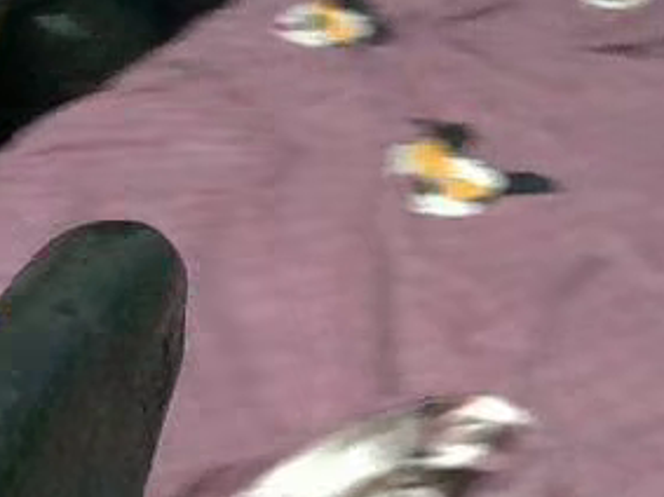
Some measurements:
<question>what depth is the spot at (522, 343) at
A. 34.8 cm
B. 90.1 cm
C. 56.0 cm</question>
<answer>C. 56.0 cm</answer>
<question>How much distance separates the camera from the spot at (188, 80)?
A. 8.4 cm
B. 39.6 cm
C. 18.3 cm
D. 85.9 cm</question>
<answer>D. 85.9 cm</answer>
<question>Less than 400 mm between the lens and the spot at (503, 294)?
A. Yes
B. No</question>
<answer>B. No</answer>
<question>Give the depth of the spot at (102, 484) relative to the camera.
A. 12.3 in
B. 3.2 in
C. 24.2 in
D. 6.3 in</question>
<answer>B. 3.2 in</answer>
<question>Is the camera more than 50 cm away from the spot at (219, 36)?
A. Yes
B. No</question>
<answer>A. Yes</answer>
